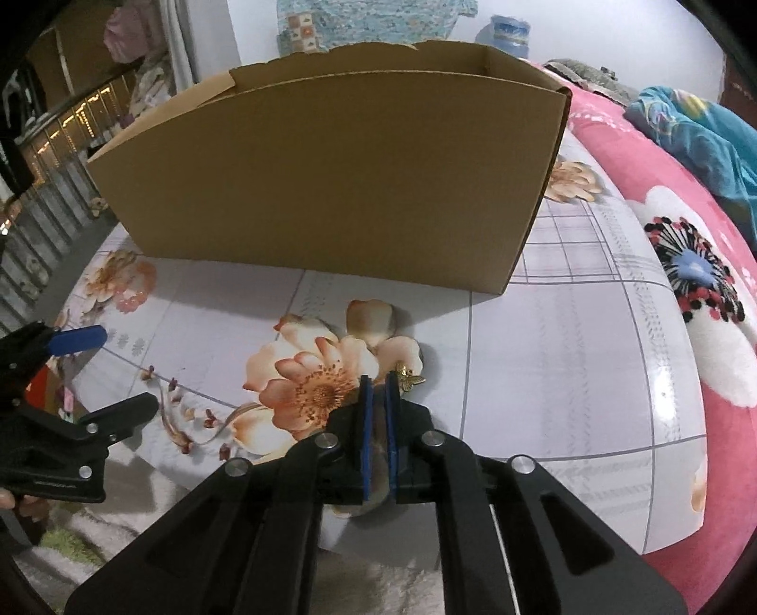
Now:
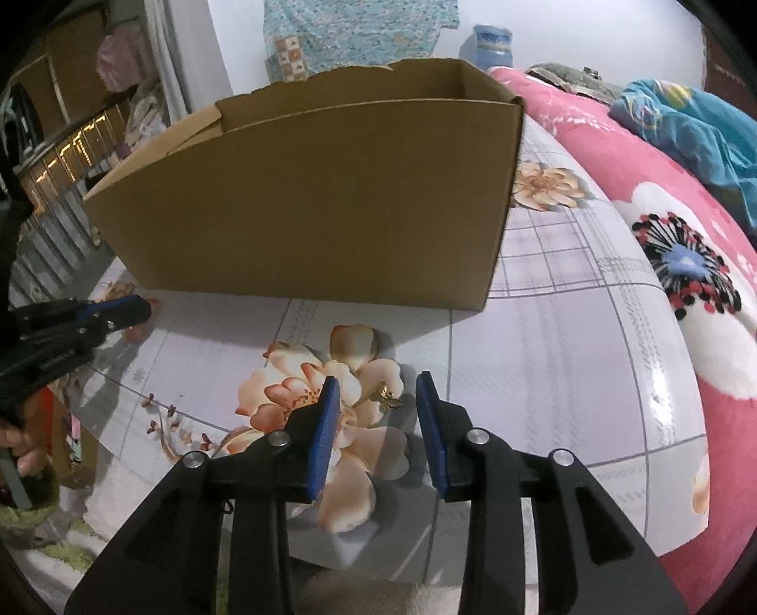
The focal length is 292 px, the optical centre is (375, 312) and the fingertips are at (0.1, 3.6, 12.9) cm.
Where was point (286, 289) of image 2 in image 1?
[297, 261]
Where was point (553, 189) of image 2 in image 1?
[571, 182]
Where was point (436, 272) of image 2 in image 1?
[462, 252]
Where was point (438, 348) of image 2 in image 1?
[458, 329]
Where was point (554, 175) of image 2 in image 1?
[572, 169]
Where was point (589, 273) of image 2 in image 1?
[605, 267]
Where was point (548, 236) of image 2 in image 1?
[566, 227]
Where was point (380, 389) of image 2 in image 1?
[399, 367]
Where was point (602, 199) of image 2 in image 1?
[617, 197]
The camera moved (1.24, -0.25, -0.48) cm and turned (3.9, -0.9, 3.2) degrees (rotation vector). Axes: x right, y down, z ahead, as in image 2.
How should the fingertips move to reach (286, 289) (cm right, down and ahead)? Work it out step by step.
Same point in image 1: (297, 261)
Lens distortion: too large to triangulate
Estimated depth ≈ 17.5 cm
Right of the camera ≈ -5.5 cm
Down from the camera ≈ -1.4 cm
Offset = (right, down, depth) - fingertips = (-5.5, -1.4, 17.5) - (0.1, 3.6, 12.9) = (-5.6, -5.0, 4.6) cm
Between the fingers? no
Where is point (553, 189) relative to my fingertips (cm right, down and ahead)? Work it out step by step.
Same point in image 1: (571, 182)
Lens distortion: too large to triangulate
Estimated depth ≈ 20.0 cm
Right of the camera ≈ 15.3 cm
Down from the camera ≈ -10.6 cm
Offset = (right, down, depth) - fingertips = (15.3, -10.6, 20.0) - (0.1, 3.6, 12.9) = (15.2, -14.2, 7.1) cm
Between the fingers? no
